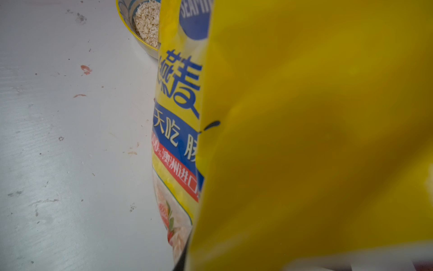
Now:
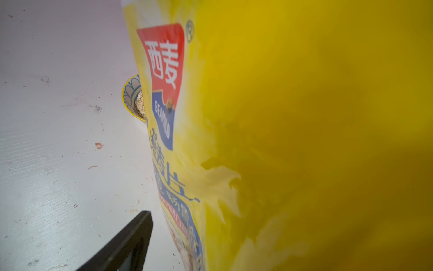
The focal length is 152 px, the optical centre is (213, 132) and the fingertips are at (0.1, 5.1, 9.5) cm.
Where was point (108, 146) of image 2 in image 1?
[98, 73]
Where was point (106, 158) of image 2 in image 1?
[96, 88]
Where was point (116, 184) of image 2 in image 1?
[111, 121]
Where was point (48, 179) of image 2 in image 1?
[20, 101]
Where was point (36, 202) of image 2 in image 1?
[7, 127]
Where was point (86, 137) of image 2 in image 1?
[68, 55]
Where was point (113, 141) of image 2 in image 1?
[105, 68]
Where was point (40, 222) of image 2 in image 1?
[17, 150]
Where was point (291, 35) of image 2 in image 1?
out of view
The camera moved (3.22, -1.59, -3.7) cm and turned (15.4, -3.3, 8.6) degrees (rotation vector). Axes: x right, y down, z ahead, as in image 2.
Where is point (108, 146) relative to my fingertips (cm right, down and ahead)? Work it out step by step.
Match in image 1: (98, 73)
Lens distortion: small, but non-square pixels can throw off triangulation
Depth ≈ 25.3 cm
Right of the camera ≈ -17.6 cm
Down from the camera ≈ 2.2 cm
Offset = (right, down, depth) - fingertips = (-17.6, 2.2, 25.3) - (0.1, 5.1, 9.5) = (-17.7, -2.9, 15.8) cm
Is that point where the fingertips would close? no
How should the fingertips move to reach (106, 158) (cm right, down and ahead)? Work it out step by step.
Match in image 1: (96, 88)
Lens distortion: small, but non-square pixels can throw off triangulation
Depth ≈ 24.3 cm
Right of the camera ≈ -17.2 cm
Down from the camera ≈ 3.9 cm
Offset = (right, down, depth) - fingertips = (-17.2, 3.9, 24.3) - (0.1, 5.1, 9.5) = (-17.3, -1.2, 14.8) cm
Is that point where the fingertips would close? no
